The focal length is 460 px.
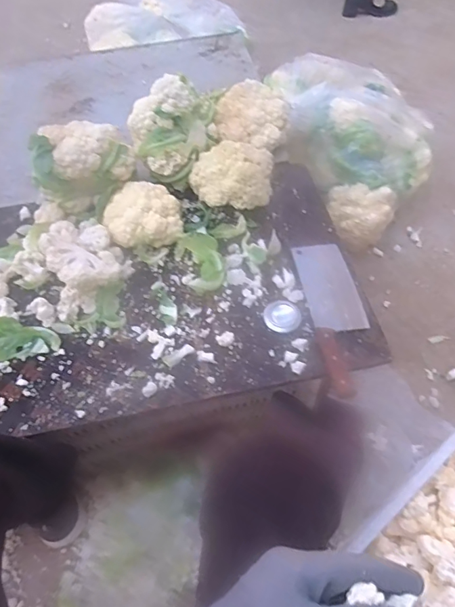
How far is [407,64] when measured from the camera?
1.96 m

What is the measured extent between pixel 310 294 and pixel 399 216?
0.67m

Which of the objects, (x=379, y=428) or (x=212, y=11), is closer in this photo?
(x=379, y=428)

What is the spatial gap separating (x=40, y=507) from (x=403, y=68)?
209.4cm

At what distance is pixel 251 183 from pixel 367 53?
61.68 inches

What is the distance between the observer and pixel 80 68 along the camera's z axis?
4.249 feet

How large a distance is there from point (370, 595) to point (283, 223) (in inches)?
27.90

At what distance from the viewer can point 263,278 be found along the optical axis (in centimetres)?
82.9

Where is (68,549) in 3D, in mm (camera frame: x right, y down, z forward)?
(-294, 456, 849)

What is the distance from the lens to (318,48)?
6.661 ft

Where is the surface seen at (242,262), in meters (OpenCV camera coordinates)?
(0.028, -0.076, 0.851)

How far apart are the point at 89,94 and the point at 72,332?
0.74 meters

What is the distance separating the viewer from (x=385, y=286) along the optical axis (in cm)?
118.6

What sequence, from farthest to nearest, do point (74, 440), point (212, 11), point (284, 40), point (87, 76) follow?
point (284, 40) > point (212, 11) > point (87, 76) > point (74, 440)

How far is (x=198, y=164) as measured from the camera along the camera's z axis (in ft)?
2.92

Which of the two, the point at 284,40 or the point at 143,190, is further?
the point at 284,40

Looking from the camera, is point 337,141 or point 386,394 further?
point 337,141

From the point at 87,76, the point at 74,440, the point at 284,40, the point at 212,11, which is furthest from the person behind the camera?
the point at 284,40

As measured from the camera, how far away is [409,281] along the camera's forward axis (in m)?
1.19

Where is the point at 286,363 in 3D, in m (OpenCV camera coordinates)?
(0.093, 0.095, 0.730)

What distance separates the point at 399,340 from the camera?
1.08 m

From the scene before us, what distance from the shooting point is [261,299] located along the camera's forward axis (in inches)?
31.77

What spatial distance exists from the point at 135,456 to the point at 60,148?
1.912ft
